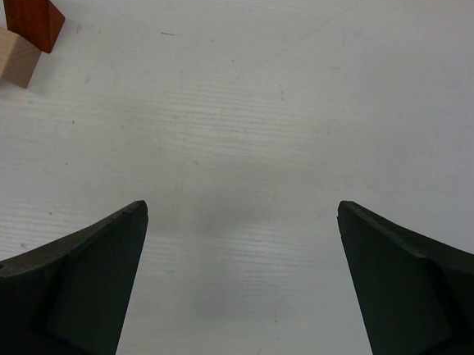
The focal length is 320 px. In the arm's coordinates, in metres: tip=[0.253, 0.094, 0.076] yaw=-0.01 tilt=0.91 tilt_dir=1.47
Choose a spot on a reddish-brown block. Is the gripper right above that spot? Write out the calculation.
Reddish-brown block: pixel (30, 12)
Where the gripper would land: (231, 191)
Error right in the picture: about -0.130 m
Error up in the picture: about 0.115 m
Picture right, in the arm's axes = (cos(yaw), sin(yaw)) = (cos(-0.01), sin(-0.01)) = (1.000, -0.010)
Picture up, in the arm's axes = (-sin(yaw), cos(yaw)) = (0.010, 1.000)
Move = error right * picture right + error up * picture up = -0.130 * (1.000, -0.010) + 0.115 * (0.010, 1.000) = (-0.129, 0.116) m
Goal = tip + move = (0.253, 0.094) + (-0.129, 0.116) = (0.124, 0.210) m
Length of the move = sqrt((-0.129)^2 + 0.116^2) = 0.173 m
Lined up (within 0.02 m)? 0.173 >= 0.02, so no
